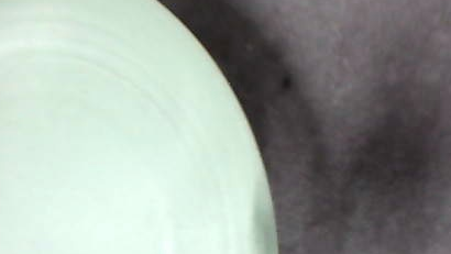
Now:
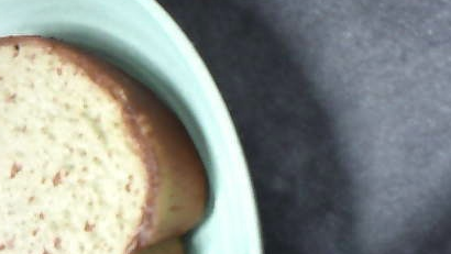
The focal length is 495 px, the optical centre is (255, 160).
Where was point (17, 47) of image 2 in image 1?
out of view
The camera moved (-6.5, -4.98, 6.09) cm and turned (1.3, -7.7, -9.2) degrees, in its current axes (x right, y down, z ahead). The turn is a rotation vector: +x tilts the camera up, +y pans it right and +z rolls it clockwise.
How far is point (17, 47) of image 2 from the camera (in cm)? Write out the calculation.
Same point in image 1: out of view, so can't triangulate
Estimated depth ≈ 15.1 cm
